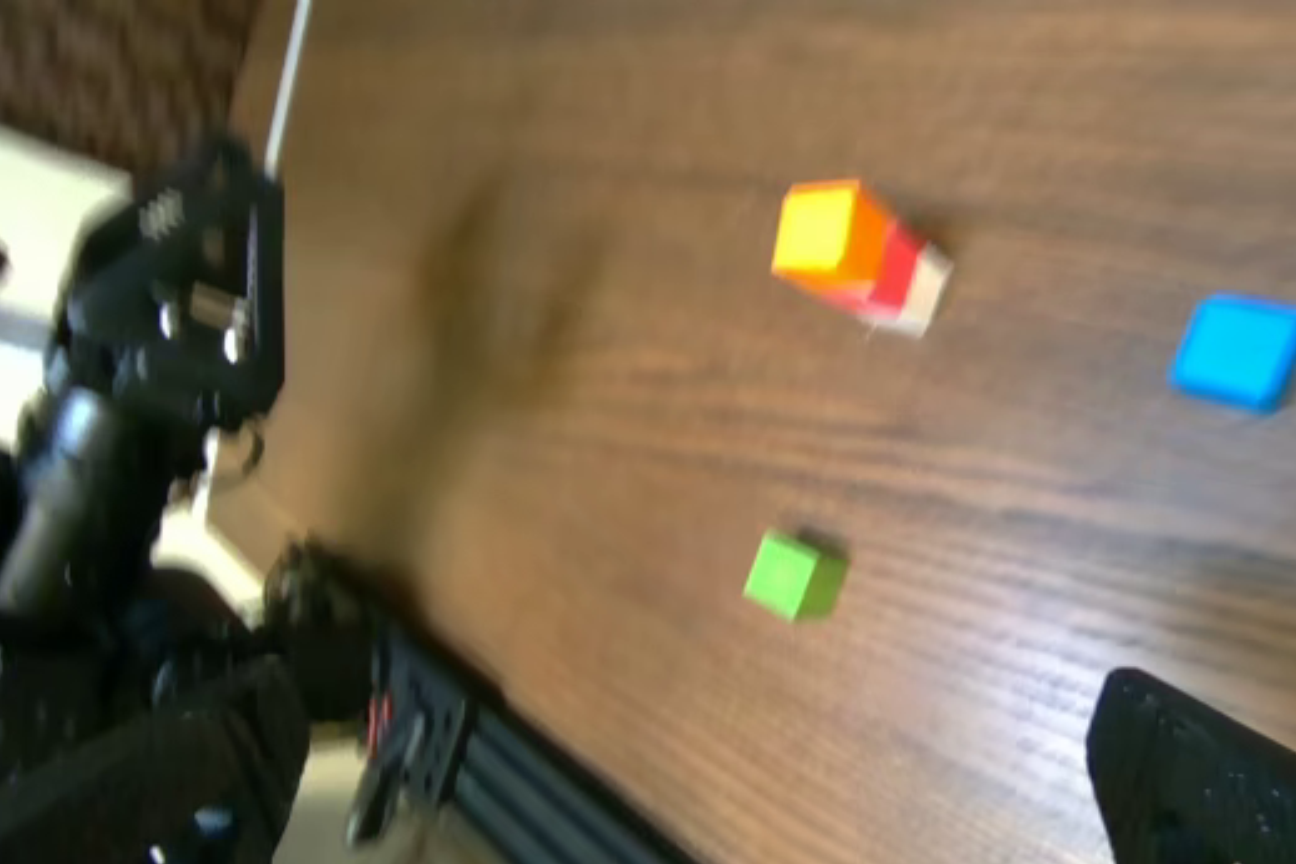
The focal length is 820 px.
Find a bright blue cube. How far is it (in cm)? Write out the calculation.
Location: (1242, 340)
Edges: (1227, 403), (1257, 298)
Size in the image = sqrt((1257 - 1227)^2 + (403 - 298)^2) = 109 px
Real size: about 3.1 cm
Depth = focal length * real size / size in the image = 820 * 3.1 / 109 = 23.3 cm
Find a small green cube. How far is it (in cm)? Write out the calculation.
Location: (792, 583)
Edges: (755, 565), (834, 596)
Size in the image = sqrt((834 - 755)^2 + (596 - 565)^2) = 85 px
Real size: about 3.4 cm
Depth = focal length * real size / size in the image = 820 * 3.4 / 85 = 32.8 cm
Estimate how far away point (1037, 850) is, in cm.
26.9
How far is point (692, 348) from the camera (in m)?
0.397
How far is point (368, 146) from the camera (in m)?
0.641
